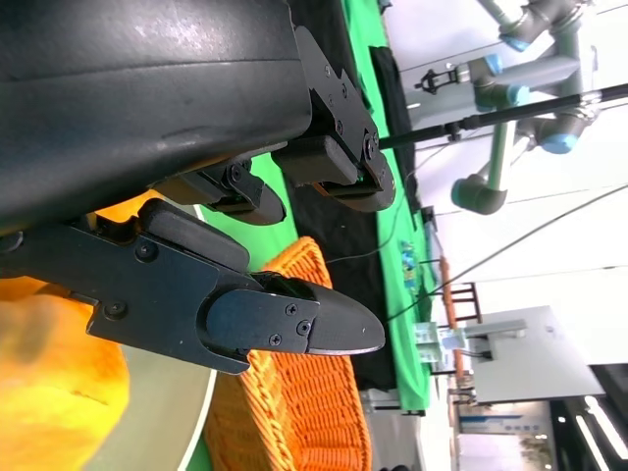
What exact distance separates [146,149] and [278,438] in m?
0.250

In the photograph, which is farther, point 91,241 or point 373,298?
point 373,298

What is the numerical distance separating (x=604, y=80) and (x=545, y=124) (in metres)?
0.394

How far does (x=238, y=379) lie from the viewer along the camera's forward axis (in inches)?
10.21

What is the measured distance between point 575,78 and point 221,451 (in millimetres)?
1586

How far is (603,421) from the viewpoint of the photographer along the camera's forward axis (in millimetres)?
4236

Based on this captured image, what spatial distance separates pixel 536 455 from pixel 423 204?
4180 mm

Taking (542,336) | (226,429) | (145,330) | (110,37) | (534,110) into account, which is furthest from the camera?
(542,336)

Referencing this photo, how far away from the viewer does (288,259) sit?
347mm

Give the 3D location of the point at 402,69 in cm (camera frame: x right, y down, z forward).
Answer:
(35.3, -72.4, 165.1)

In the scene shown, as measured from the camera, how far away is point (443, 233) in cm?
193.1

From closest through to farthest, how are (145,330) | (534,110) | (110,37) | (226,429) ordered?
(110,37) < (145,330) < (226,429) < (534,110)

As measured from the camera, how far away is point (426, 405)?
3.015ft

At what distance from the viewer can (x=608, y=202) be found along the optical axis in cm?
165.2

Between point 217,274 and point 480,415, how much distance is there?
202.45 inches

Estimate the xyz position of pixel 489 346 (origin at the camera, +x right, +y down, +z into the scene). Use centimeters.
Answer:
(60.1, 39.4, 136.5)

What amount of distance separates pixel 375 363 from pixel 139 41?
942mm

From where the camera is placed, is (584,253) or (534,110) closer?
(534,110)

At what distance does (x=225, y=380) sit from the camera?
27.5cm

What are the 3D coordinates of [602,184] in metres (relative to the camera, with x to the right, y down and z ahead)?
(1.233, -0.227, 1.658)

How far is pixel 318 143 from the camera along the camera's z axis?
0.369 feet

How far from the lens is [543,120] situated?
142.8cm

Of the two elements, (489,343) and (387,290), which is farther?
(489,343)
